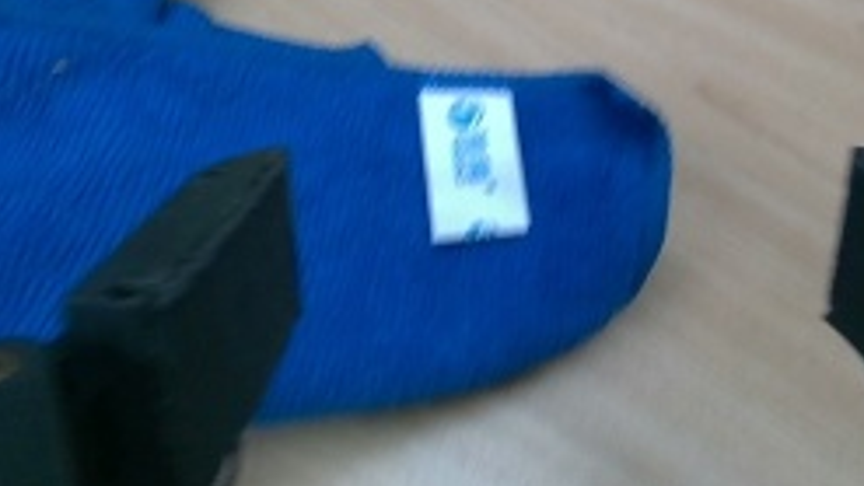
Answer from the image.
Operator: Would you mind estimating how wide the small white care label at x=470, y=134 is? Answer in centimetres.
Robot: 2.1 centimetres
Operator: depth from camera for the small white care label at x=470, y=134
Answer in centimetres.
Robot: 16.9 centimetres
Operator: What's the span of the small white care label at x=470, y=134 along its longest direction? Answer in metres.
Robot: 0.035 metres
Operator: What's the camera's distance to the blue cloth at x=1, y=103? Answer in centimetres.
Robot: 16.9 centimetres
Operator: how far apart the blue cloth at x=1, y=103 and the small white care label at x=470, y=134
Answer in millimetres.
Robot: 105 millimetres
